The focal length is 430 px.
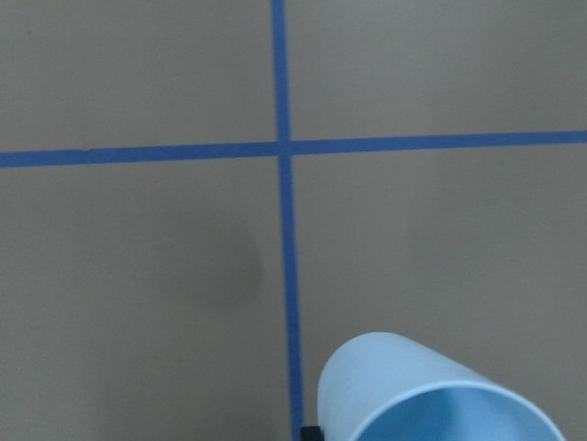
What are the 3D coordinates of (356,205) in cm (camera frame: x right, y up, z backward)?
(5.0, 1.3, -33.8)

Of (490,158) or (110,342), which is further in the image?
(490,158)

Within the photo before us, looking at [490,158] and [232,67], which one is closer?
[232,67]

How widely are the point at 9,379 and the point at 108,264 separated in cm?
10.8

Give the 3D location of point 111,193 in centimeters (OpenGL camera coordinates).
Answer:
(-13.4, 2.1, -31.3)

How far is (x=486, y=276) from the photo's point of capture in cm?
35.5

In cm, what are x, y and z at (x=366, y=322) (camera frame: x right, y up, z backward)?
(5.8, -8.0, -34.1)

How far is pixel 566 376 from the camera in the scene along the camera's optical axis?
0.366 m

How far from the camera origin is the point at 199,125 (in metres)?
0.321

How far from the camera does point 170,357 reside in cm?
32.0

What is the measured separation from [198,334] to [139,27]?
233mm

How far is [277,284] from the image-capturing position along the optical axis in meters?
0.330

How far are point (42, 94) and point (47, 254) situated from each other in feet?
0.380

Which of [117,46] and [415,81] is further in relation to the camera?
[415,81]

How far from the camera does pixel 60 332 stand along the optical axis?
1.014 ft

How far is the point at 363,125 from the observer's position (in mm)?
338

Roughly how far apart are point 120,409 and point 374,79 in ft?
1.047

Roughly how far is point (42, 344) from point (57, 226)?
87mm

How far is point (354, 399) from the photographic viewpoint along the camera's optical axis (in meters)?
0.173

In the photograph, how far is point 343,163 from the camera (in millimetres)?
336

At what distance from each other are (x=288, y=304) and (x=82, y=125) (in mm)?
202
